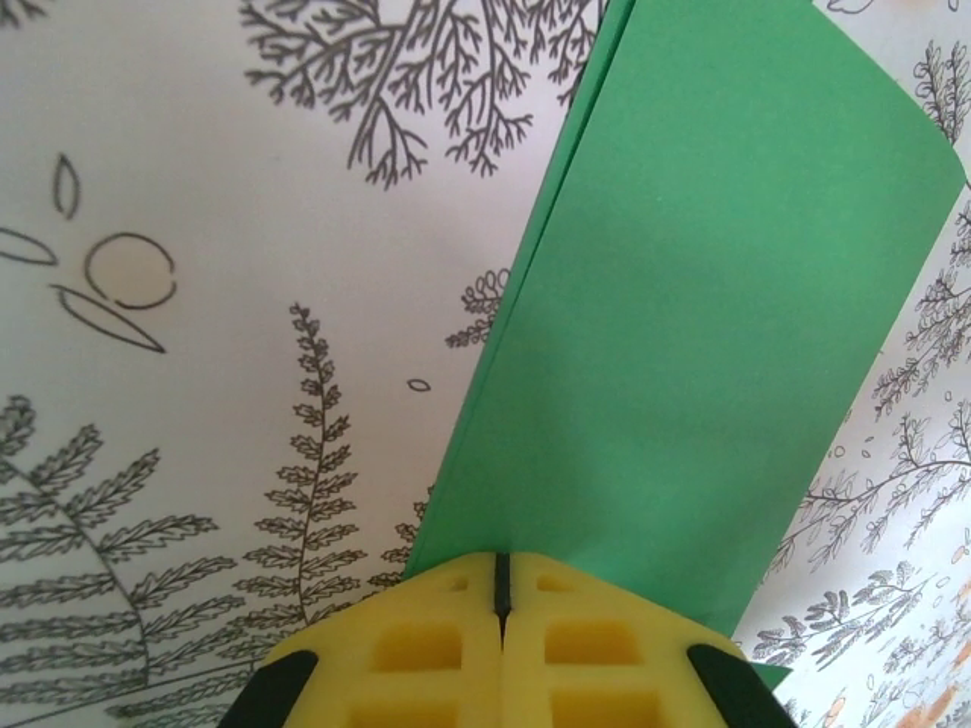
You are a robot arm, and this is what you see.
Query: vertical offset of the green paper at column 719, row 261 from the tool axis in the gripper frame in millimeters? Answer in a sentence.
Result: In the eye-in-hand camera, the up/down gap between the gripper's aim and the green paper at column 719, row 261 is 45 millimeters up.
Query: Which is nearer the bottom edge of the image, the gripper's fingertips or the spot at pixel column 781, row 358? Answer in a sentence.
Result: The gripper's fingertips are nearer the bottom of the image than the spot at pixel column 781, row 358.
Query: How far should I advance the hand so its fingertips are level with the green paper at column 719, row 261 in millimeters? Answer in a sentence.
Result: The green paper at column 719, row 261 lies ahead of the gripper tips, along the gripper axis, by 23 millimeters.
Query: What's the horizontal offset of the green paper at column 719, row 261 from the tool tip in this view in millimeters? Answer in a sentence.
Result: I need to move sideways to line up with the green paper at column 719, row 261, and the move is 35 millimeters to the right.
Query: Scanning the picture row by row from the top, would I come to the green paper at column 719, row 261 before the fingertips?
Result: Yes.
